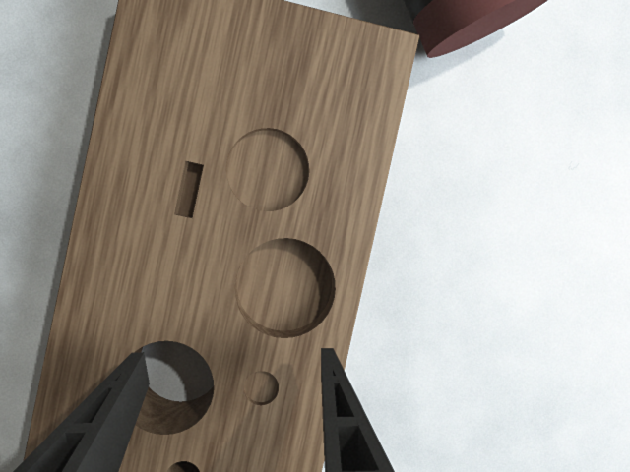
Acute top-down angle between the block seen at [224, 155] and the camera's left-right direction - 78°
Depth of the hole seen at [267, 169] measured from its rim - 0.5 cm
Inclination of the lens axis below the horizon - 85°
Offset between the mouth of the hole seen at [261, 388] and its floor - 0.3 cm
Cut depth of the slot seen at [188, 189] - 0.8 cm
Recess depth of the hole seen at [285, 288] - 1.3 cm
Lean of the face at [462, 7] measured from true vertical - 48°
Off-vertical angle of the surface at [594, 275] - 90°
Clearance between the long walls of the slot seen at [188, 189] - 0.7 cm
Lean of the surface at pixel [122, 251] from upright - 90°
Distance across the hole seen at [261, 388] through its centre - 1.4 cm
